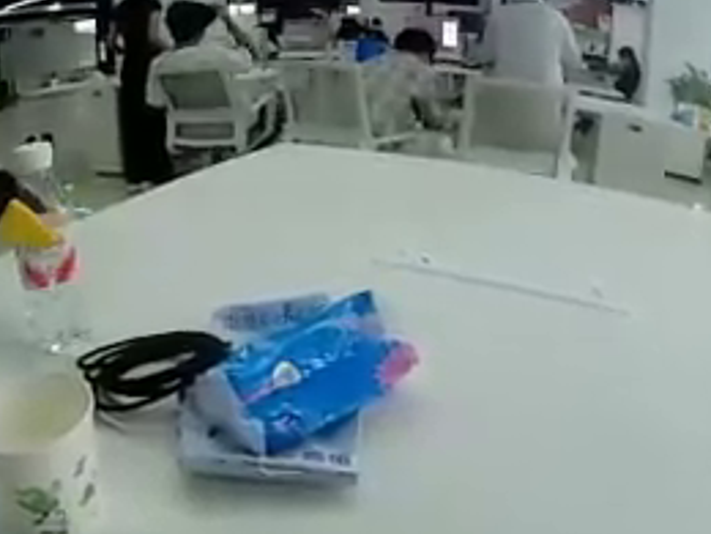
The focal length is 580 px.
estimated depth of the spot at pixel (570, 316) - 543mm.
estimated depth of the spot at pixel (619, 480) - 323mm.
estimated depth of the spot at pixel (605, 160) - 3077mm.
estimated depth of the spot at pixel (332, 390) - 357mm.
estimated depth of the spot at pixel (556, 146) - 2277mm.
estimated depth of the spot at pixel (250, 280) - 597mm.
